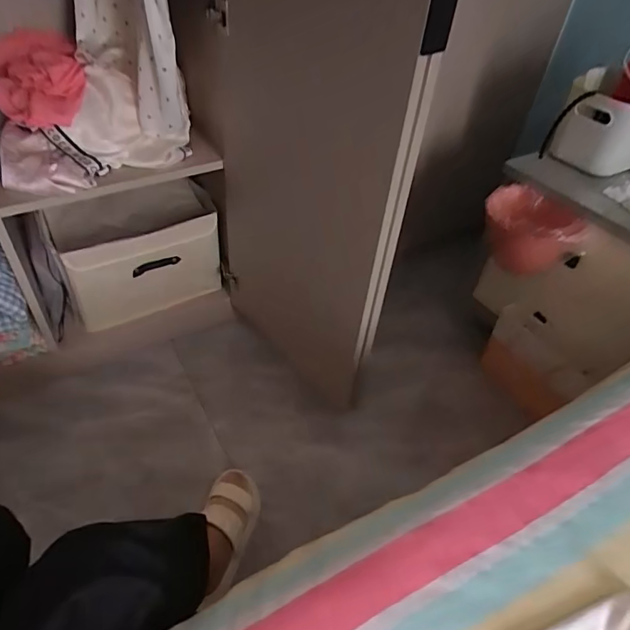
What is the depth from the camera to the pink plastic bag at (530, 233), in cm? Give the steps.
Edge pixels: (486, 227), (587, 227)
Physical size across the line of sight ≈ 20.8 cm
Apparent size = 587 - 486 = 101 px
Focal length ≈ 470 px
Depth = focal length × physical size / apparent size = 470 × 20.8 / 101 = 96.8 cm
